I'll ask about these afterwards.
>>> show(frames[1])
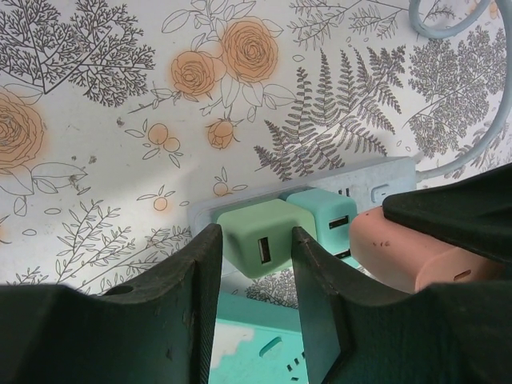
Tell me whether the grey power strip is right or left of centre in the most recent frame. Right.
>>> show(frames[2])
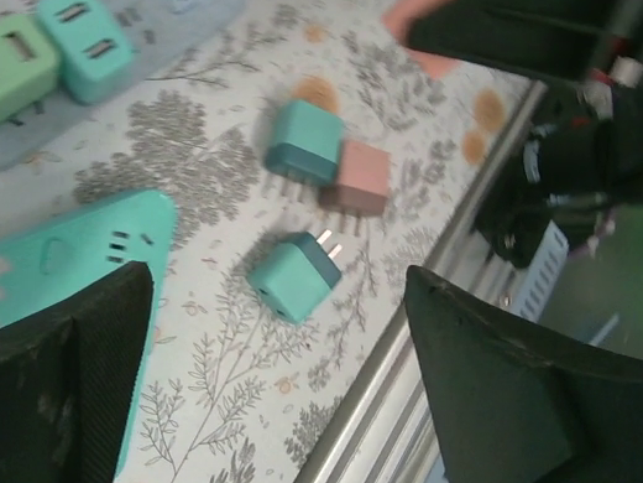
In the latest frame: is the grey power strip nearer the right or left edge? Left.
